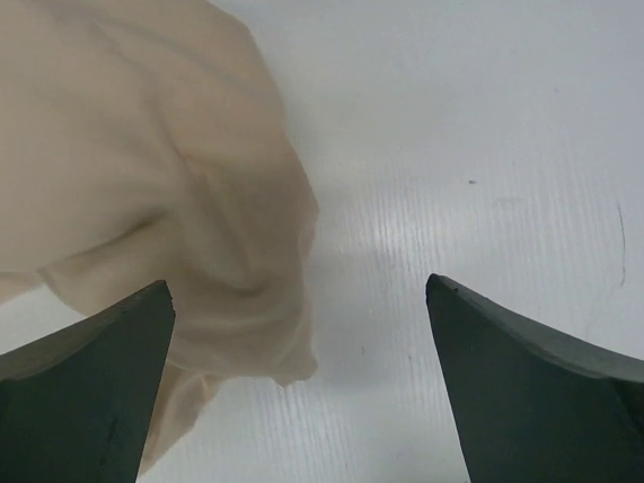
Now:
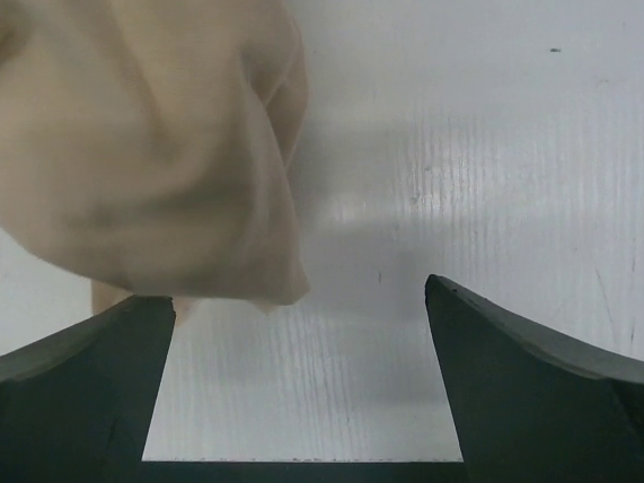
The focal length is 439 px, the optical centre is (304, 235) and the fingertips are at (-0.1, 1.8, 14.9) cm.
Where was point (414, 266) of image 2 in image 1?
[388, 337]
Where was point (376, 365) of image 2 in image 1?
[365, 419]
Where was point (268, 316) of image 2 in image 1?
[285, 388]
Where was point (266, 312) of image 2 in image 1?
[284, 385]
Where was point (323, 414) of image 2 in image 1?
[326, 463]
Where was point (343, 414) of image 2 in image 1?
[342, 461]
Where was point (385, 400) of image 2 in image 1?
[374, 445]
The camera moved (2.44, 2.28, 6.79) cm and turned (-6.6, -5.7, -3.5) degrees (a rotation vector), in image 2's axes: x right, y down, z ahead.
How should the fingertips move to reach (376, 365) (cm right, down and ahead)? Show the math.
Match in image 1: (365, 419)
Lens distortion: small
Corrected for the turn = (365, 419) rotated by (6.6, 5.7, 3.5) degrees = (397, 369)
Parallax in x = 397 − 376 = 21 px
Pixels from centre = 397 − 304 = 93 px
Depth = (focal length × move right − pixels from centre × move ahead) ÷ parallax = (439 × 2.44 − 93 × 6.79) ÷ 21 = (1071.16 − 631.47) ÷ 21 = 439.69 ÷ 21 = 20.9 cm
Right of the camera = (x − centre x) × depth ÷ focal length = (376 − 304) × 20.9 ÷ 439 = 3.4 cm
Down from the camera = (y − centre y) × depth ÷ focal length = (365 − 235) × 20.9 ÷ 439 = 6.2 cm
Offset = (right, down, depth) − fingertips = (3.4, 6.2, 20.9) − (-0.1, 1.8, 14.9) = (3.5, 4.4, 6.0) cm
Between the fingers? no
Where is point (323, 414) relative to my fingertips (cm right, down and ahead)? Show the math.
Match in image 1: (326, 463)
Lens distortion: small
Corrected for the turn = (326, 463) rotated by (6.6, 5.7, 3.5) degrees = (356, 406)
Parallax in x = 356 − 323 = 33 px
Pixels from centre = 356 − 304 = 52 px
Depth = (focal length × move right − pixels from centre × move ahead) ÷ parallax = (439 × 2.44 − 52 × 6.79) ÷ 33 = (1071.16 − 353.08) ÷ 33 = 718.08 ÷ 33 = 21.8 cm
Right of the camera = (x − centre x) × depth ÷ focal length = (323 − 304) × 21.8 ÷ 439 = 0.9 cm
Down from the camera = (y − centre y) × depth ÷ focal length = (414 − 235) × 21.8 ÷ 439 = 8.9 cm
Offset = (right, down, depth) − fingertips = (0.9, 8.9, 21.8) − (-0.1, 1.8, 14.9) = (1.0, 7.1, 6.9) cm
Between the fingers? no
